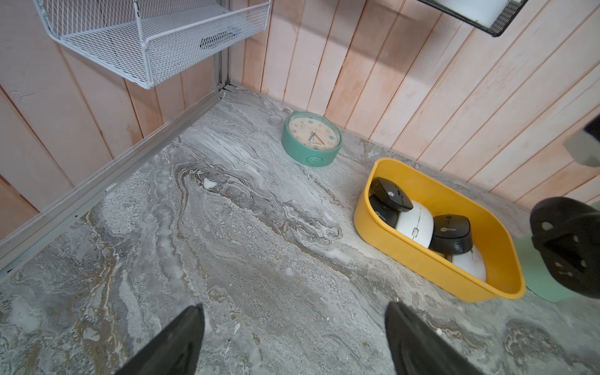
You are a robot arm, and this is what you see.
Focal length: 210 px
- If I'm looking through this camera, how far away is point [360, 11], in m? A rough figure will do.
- ~0.42 metres
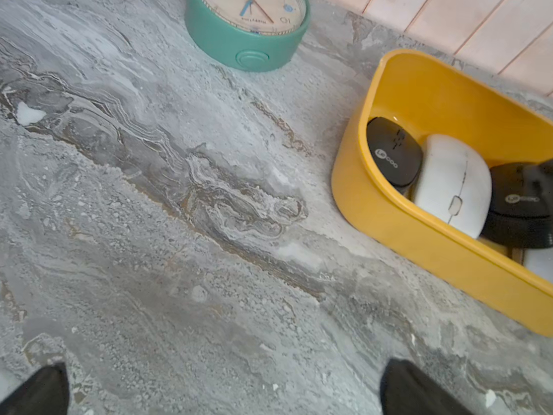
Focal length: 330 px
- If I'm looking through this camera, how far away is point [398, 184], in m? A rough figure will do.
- ~0.27 metres
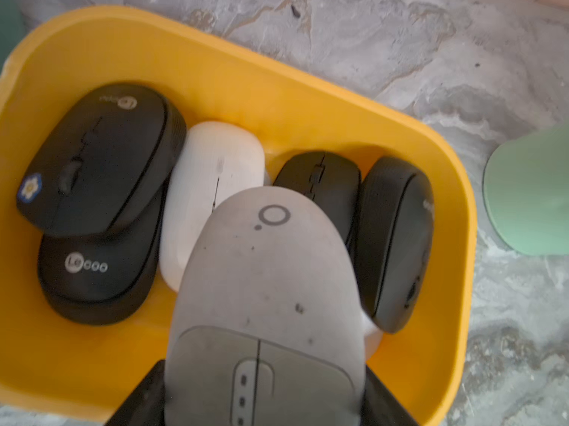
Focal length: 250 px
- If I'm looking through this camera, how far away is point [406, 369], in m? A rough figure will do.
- ~0.15 metres
